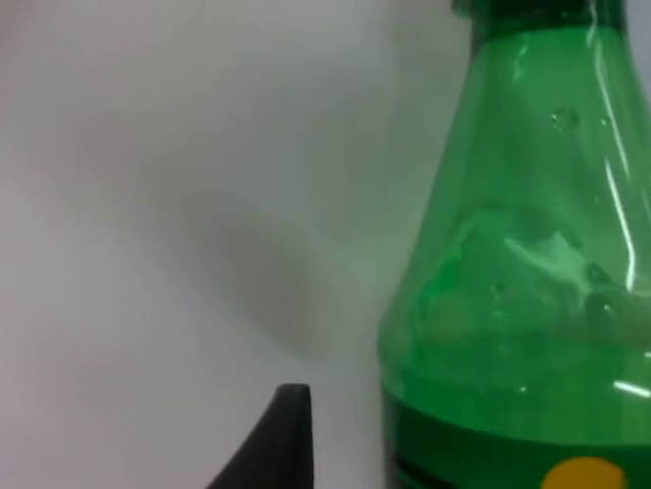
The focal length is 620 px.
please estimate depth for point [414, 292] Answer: approximately 0.147 m
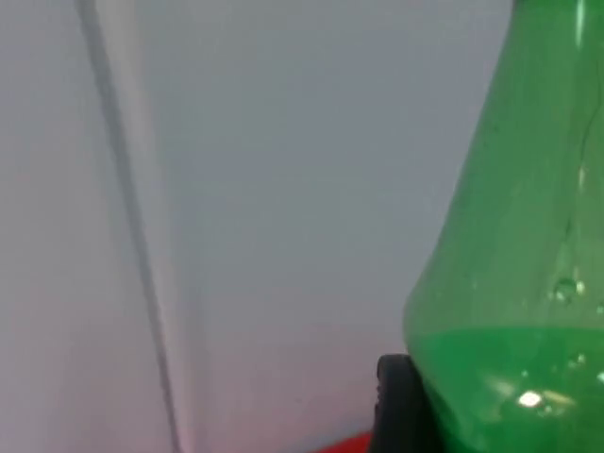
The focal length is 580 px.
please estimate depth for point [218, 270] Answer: approximately 0.405 m
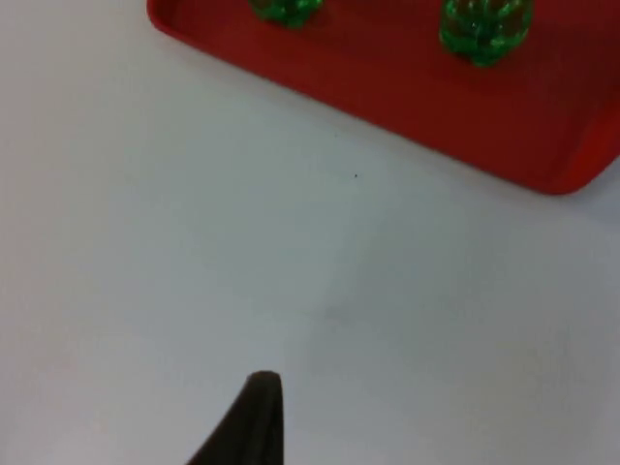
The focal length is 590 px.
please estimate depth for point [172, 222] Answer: approximately 0.408 m
